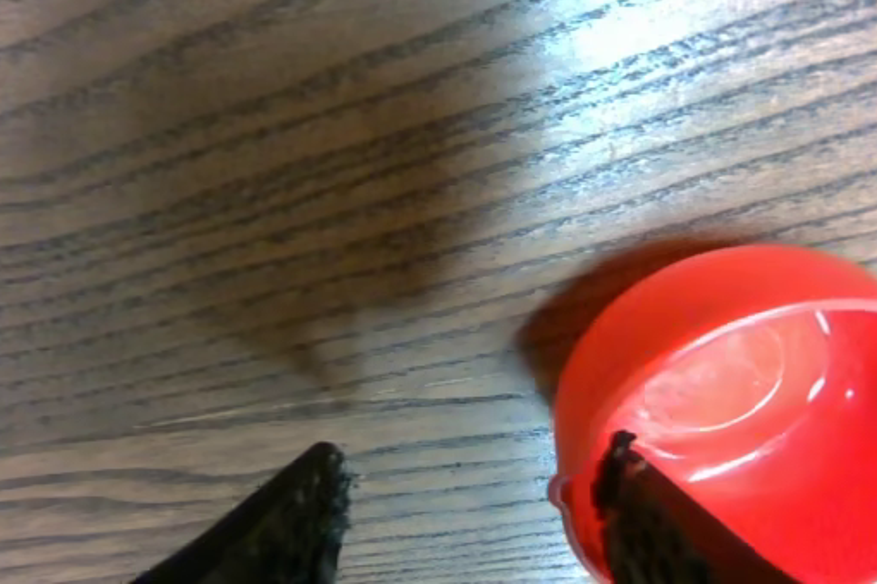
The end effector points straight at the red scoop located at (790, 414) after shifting 59 millimetres right and 2 millimetres up.
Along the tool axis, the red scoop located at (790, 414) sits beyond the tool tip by 12 millimetres.
